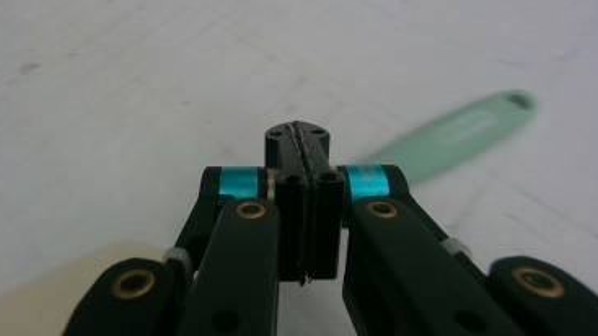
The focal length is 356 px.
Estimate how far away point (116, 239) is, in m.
0.12
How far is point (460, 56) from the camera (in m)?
0.15
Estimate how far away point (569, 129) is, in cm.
12.6
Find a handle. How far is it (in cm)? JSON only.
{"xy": [465, 129], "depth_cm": 12.9}
